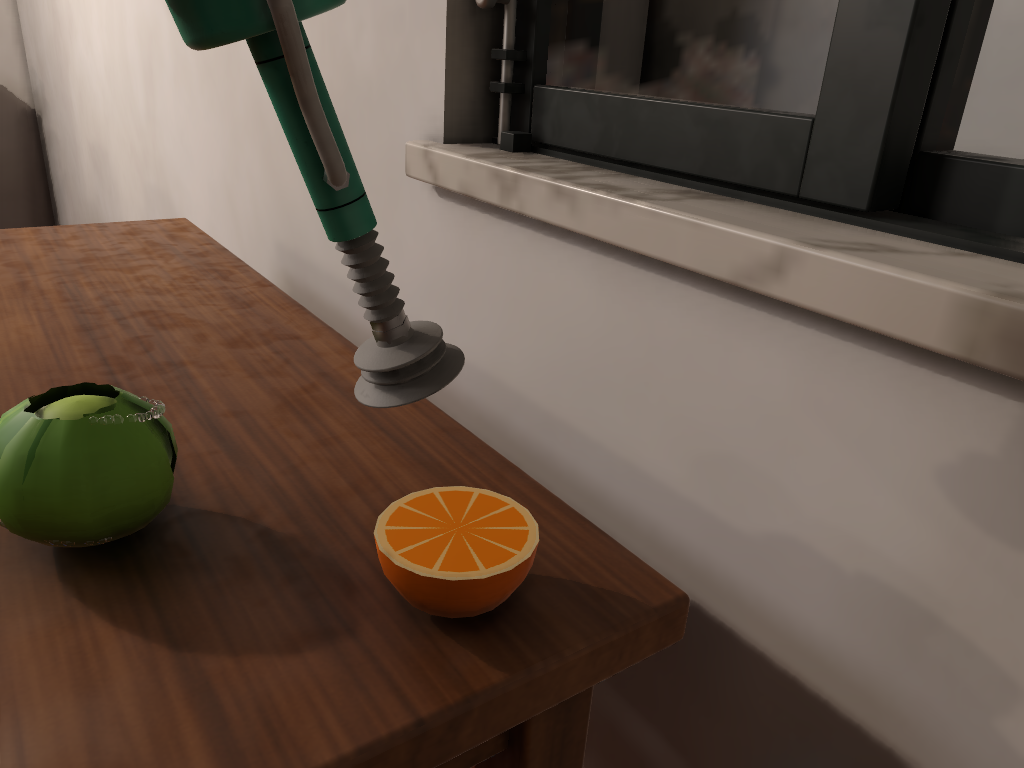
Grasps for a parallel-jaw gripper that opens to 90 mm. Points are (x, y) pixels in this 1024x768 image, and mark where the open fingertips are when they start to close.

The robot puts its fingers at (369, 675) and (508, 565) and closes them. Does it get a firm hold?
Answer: No

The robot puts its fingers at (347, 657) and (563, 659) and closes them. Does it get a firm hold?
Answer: No

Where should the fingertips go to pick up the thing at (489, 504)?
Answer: [[354, 576], [555, 581]]

